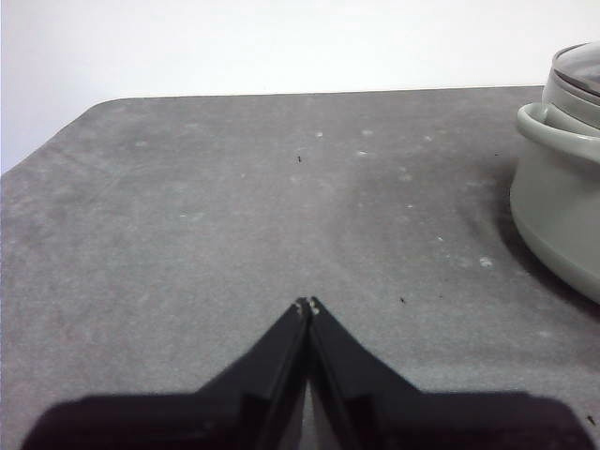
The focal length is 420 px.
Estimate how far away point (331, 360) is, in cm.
9.1
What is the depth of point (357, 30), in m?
0.699
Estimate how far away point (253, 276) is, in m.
0.337
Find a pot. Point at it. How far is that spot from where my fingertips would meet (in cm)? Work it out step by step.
Where the fingertips would meet: at (306, 311), depth ~ 13.3 cm
Pot: at (562, 216), depth ~ 28.8 cm
Forward = object depth - fingertip depth = 28.8 - 13.3 = 15.5 cm
Right of the fingertips ~ 17.2 cm
Down from the fingertips ~ -3.3 cm
Distance = sqrt(forward**2 + right**2 + down**2) = sqrt(15.5**2 + 17.2**2 + (-3.3)**2) = 23.4 cm
